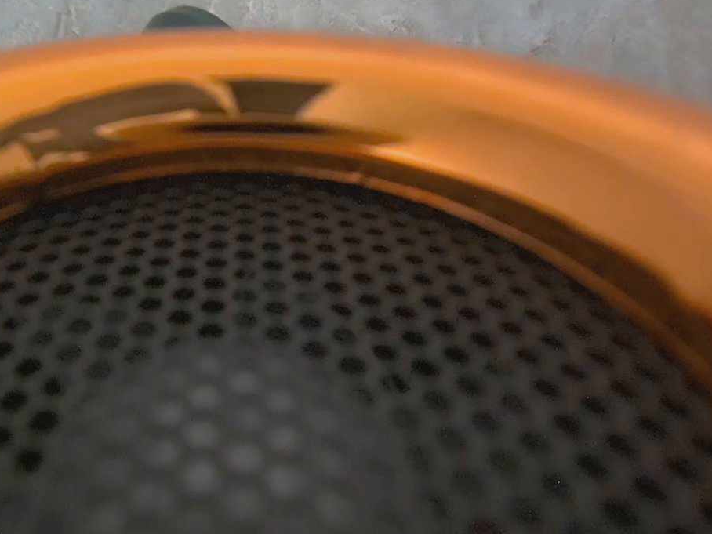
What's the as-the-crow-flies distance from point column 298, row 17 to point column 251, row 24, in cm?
About 3.2cm
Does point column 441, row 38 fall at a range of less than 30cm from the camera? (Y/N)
N
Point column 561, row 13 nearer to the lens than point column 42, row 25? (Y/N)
N
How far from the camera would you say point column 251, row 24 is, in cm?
About 34.7cm
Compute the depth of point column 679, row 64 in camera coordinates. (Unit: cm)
About 39.8cm
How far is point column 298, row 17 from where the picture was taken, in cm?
About 35.5cm
